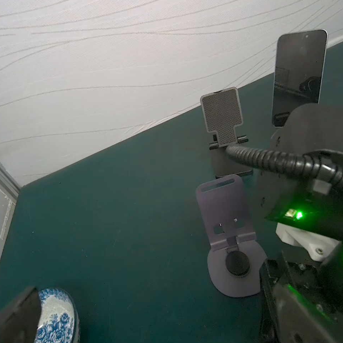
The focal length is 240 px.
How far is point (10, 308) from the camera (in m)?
0.078
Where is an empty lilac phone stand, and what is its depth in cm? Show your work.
Location: (225, 211)
Edge pixels: (217, 178), (245, 296)
Size in the image = sqrt((245 - 217)^2 + (296 - 178)^2) = 121 px
True size: about 15.3 cm
Distance = focal length * true size / size in the image = 240 * 15.3 / 121 = 30.3 cm
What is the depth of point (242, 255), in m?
0.342
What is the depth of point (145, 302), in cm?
34.7
